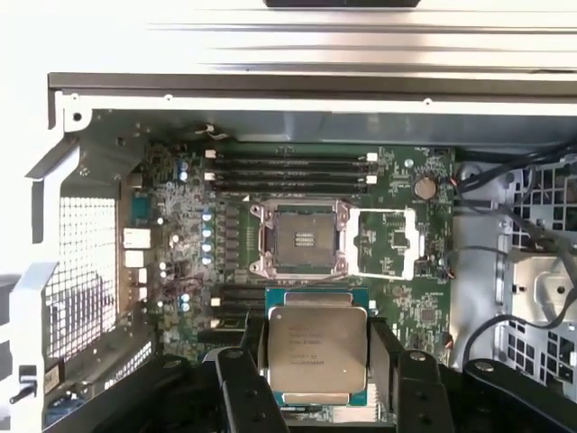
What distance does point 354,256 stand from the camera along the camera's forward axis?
1.092 feet

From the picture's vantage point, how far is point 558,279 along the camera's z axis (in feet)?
0.857

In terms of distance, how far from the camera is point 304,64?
19.4 cm

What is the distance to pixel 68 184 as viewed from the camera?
0.735 feet

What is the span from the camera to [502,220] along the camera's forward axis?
14.02 inches

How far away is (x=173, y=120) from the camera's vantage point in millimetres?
267

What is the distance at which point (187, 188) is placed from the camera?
0.340 metres

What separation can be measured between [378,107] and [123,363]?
0.863ft

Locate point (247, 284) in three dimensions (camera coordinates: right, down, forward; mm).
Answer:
(-40, 60, 339)

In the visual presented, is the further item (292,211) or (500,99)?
(292,211)

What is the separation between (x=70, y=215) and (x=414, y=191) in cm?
28.6

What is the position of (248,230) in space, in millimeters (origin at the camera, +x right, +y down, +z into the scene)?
(-39, 9, 341)

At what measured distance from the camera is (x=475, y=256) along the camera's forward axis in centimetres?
36.0

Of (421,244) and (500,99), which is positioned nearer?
(500,99)

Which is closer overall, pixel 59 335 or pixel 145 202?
pixel 59 335

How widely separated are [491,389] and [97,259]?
27.1cm

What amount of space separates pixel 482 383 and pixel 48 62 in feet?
0.803

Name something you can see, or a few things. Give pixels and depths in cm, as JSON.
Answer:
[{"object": "cpu", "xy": [318, 349], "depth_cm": 15.5}]
